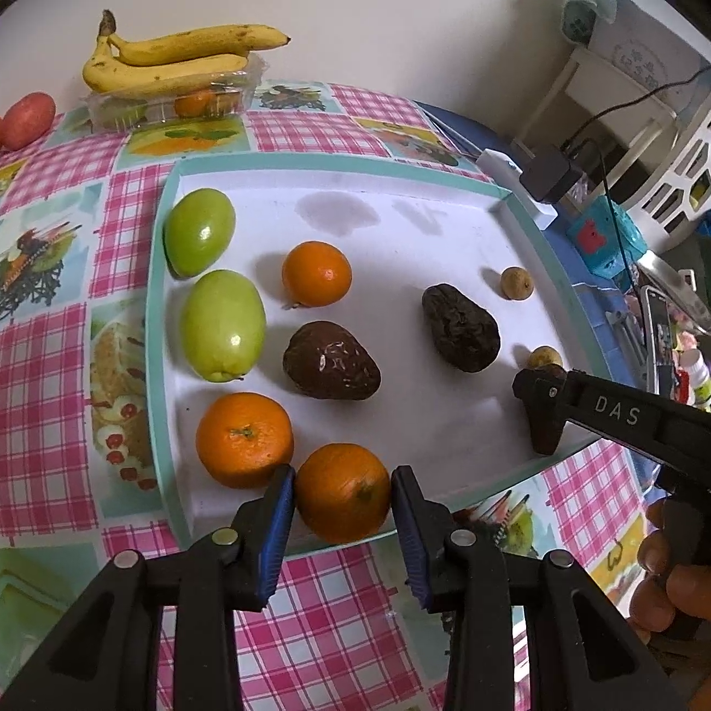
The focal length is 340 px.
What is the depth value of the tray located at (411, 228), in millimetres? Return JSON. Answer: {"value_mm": 225}
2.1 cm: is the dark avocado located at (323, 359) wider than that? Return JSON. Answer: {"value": true}
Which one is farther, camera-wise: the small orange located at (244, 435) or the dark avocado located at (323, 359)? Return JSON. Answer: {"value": "dark avocado"}
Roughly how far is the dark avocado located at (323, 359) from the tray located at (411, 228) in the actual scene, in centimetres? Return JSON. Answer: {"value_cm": 15.0}
